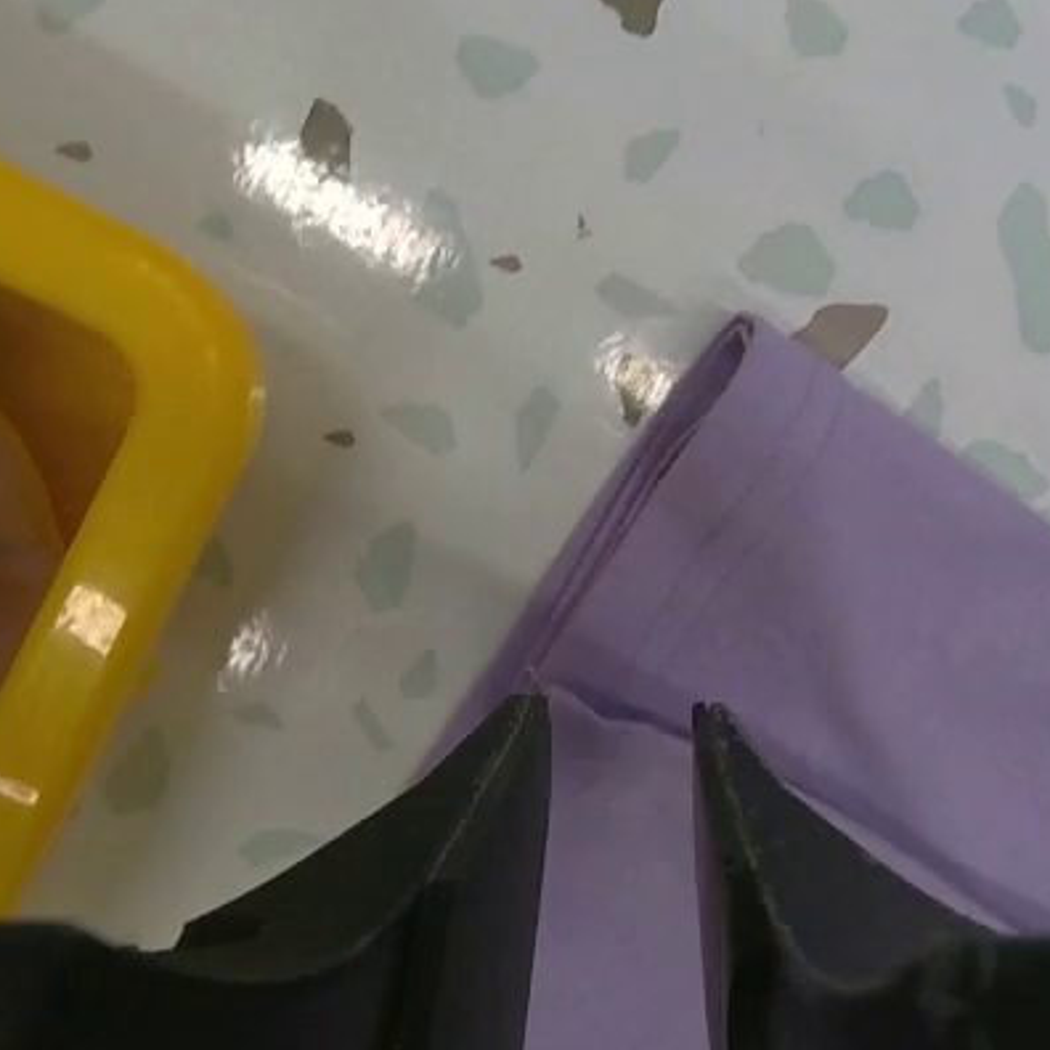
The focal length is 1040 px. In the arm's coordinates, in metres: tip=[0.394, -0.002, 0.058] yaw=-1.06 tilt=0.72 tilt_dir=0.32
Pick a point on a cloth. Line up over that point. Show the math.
Cloth: pixel (942, 674)
Spot straight below the gripper: (587, 651)
Error right in the image ≈ 0.072 m
Error up in the image ≈ -0.008 m
Image right, in the arm's axes = (cos(yaw), sin(yaw)) = (cos(-1.06), sin(-1.06)) = (0.489, -0.872)
Image up, in the arm's axes = (-sin(yaw), cos(yaw)) = (0.872, 0.489)
Move = error right × image right + error up × image up = 0.072 × (0.489, -0.872) + (-0.008) × (0.872, 0.489) = (0.028, -0.067) m
Goal = tip + move = (0.394, -0.002) + (0.028, -0.067) = (0.422, -0.069) m
Length of the move = √(0.028² + (-0.067)²) = 0.073 m
Already lined up (within 0.02 m)? 0.073 ≥ 0.02, so no
